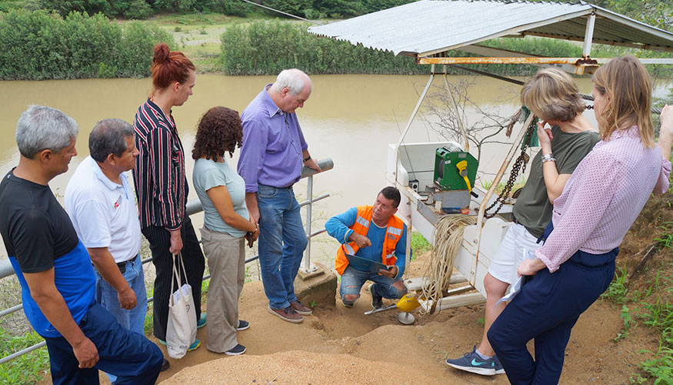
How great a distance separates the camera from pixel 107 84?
16.7m

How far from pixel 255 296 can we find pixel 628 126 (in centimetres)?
270

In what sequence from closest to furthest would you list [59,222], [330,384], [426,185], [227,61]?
[59,222]
[330,384]
[426,185]
[227,61]

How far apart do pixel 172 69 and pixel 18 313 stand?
4.26 meters

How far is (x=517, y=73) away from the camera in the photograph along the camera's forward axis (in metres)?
17.4

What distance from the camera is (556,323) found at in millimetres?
1878

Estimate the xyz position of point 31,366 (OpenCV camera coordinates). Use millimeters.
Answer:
(-1826, 1040, 2826)

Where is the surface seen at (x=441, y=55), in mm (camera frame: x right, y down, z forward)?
(671, -876, 3025)

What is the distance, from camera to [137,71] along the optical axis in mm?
17922

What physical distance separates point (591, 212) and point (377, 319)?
236 centimetres

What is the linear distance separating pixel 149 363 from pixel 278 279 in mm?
1199

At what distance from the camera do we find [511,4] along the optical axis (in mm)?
3447

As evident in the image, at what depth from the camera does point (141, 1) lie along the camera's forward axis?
2814cm

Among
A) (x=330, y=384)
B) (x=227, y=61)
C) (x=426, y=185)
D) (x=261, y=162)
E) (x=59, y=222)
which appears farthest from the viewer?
(x=227, y=61)

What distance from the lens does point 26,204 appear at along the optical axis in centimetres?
156

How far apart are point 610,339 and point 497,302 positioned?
1.03m

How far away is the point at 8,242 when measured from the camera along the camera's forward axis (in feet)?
5.28

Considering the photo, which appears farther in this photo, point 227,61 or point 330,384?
point 227,61

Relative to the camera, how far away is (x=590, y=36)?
2562mm

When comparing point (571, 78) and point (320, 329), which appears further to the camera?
point (320, 329)

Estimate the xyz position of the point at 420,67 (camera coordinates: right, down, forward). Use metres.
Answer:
(3.06, -4.57, 17.22)

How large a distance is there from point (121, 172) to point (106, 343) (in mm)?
733

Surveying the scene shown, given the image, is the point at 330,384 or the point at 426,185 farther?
the point at 426,185
